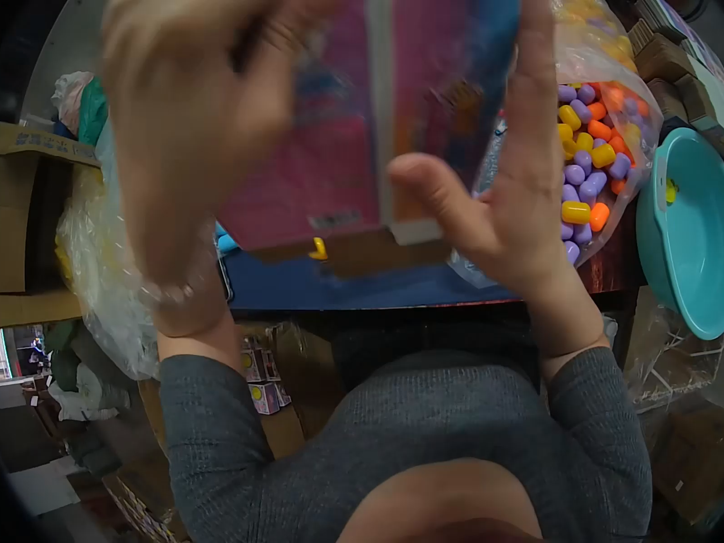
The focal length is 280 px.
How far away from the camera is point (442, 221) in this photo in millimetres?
114

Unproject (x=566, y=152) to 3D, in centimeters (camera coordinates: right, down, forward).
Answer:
(31.9, -18.5, 32.4)

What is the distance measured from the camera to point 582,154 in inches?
11.73

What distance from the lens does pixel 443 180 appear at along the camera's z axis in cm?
10.3

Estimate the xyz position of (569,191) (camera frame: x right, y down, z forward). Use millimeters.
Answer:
(311, -119, 324)

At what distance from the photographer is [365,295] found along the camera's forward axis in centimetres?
44.4

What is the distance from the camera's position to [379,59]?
3.65 inches

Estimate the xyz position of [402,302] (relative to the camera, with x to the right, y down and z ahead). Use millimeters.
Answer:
(61, 48, 426)

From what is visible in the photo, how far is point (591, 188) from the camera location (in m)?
0.300

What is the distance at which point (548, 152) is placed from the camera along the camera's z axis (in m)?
0.086

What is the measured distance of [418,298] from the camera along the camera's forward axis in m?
0.424

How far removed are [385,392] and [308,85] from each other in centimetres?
27.0

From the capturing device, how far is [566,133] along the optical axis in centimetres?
31.8
